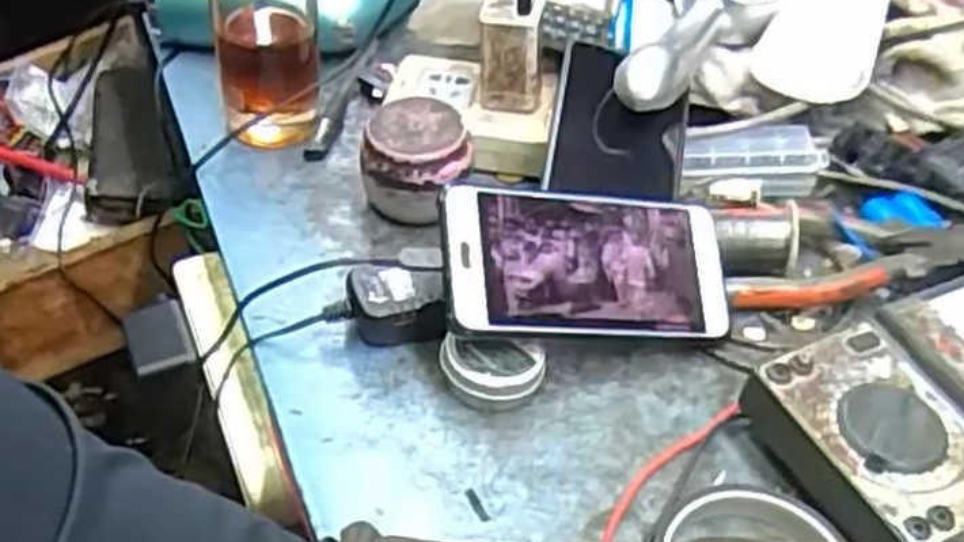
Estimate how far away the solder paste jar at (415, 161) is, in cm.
56.2
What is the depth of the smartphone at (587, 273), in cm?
49.5
